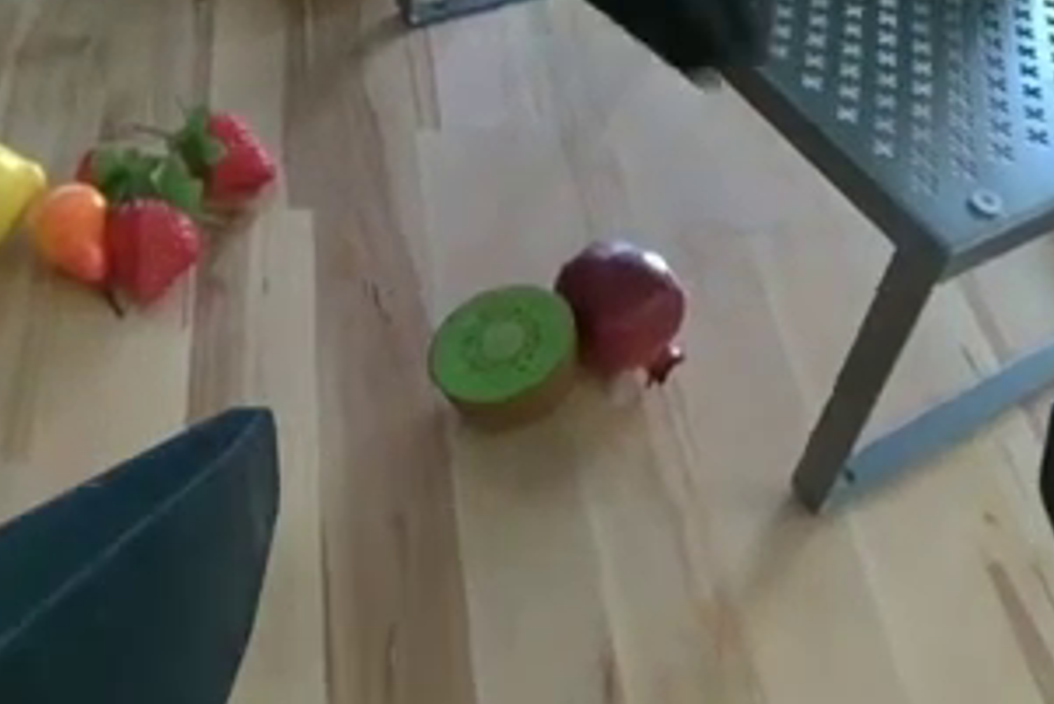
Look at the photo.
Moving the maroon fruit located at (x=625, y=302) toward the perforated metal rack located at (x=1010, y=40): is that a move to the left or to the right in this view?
right
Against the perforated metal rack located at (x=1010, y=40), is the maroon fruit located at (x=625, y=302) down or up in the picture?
down
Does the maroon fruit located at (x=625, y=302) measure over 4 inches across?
nope
